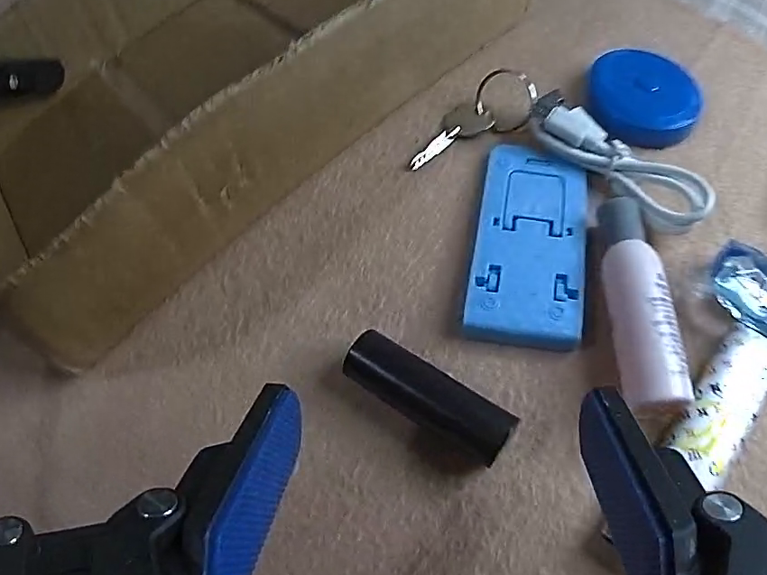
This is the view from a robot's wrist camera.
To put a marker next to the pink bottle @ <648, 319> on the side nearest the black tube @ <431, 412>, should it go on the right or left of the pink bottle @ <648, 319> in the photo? left
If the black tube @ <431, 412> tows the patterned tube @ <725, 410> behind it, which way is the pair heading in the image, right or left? left
